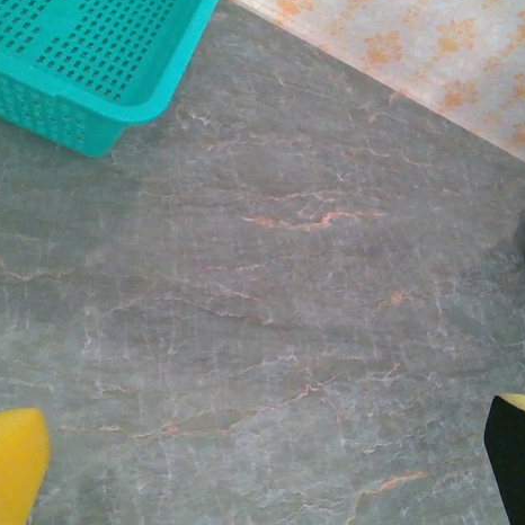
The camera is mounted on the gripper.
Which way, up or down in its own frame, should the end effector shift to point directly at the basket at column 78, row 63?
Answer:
up
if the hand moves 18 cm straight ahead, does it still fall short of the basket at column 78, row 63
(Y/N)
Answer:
Y
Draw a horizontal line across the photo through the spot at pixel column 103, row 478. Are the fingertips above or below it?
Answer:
above
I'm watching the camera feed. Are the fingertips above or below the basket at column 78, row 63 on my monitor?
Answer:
below
